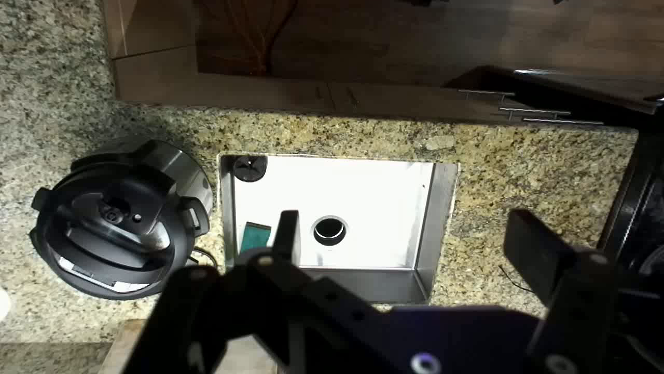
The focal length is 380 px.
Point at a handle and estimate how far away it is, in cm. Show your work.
Location: (190, 203)
Edge pixels: (185, 196), (206, 233)
Size in the image = √((206 − 185)² + (233 − 196)²) = 43 px
Physical size ≈ 7.6 cm
Distance = focal length × physical size ÷ size in the image = 380 × 7.6 ÷ 43 = 67.2 cm
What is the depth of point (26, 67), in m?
0.69
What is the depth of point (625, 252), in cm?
93.8
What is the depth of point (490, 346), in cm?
8.5
